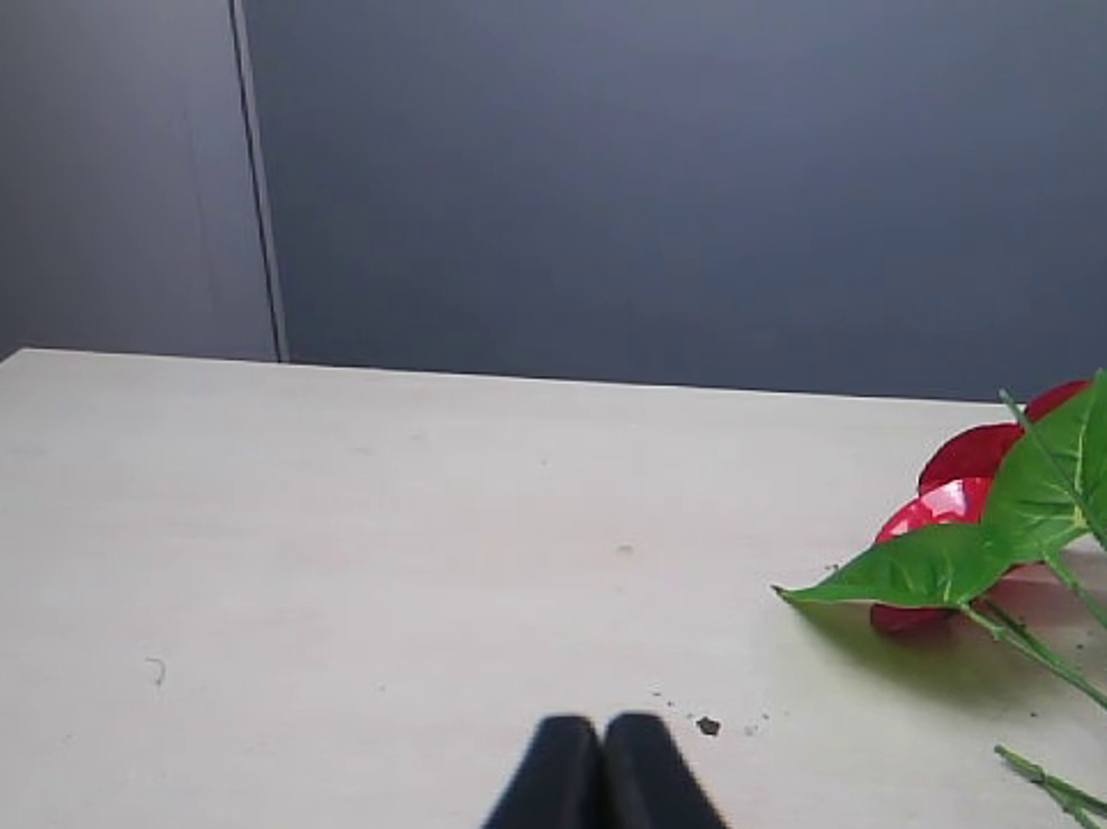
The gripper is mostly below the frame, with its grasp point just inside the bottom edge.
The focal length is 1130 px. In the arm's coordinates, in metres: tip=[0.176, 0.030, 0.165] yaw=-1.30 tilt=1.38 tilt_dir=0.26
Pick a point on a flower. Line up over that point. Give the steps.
Flower: pixel (958, 506)
Spot straight below the gripper: below the image
Error right in the image ≈ 0.162 m
Error up in the image ≈ 0.317 m
Image right, in the arm's axes = (cos(yaw), sin(yaw)) = (cos(-1.30), sin(-1.30)) = (0.267, -0.964)
Image up, in the arm's axes = (-sin(yaw), cos(yaw)) = (0.964, 0.267)
Move = error right * image right + error up * image up = 0.162 * (0.267, -0.964) + 0.317 * (0.964, 0.267) = (0.349, -0.072) m
Target = tip + move = (0.176, 0.030) + (0.349, -0.072) = (0.525, -0.042) m
Distance to move = sqrt(0.349^2 + (-0.072)^2) = 0.356 m
Already lined up (within 0.02 m)? 0.356 >= 0.02, so no
